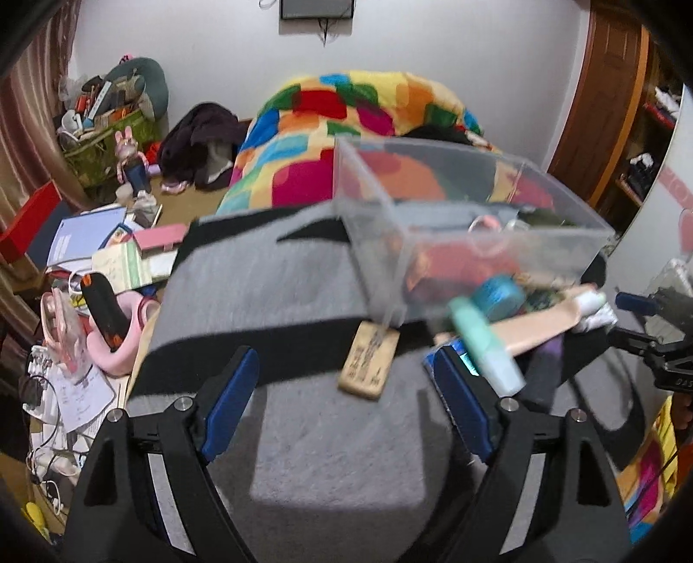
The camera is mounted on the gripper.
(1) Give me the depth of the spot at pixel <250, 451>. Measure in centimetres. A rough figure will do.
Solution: 11 cm
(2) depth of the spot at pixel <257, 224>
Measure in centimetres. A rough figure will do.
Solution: 25 cm
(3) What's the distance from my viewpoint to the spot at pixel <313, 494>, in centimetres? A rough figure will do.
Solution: 10 cm
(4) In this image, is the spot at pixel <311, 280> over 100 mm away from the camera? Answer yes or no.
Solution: Yes
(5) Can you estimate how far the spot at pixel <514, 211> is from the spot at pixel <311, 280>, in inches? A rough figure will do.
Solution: 12 in
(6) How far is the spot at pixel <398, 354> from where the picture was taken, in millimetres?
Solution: 156 mm
